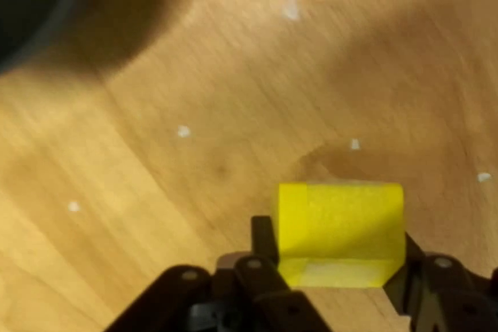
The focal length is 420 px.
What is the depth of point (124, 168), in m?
0.21
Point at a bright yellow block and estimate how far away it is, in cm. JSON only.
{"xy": [340, 220], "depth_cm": 14.0}
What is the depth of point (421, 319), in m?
0.12
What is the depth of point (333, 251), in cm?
13.7
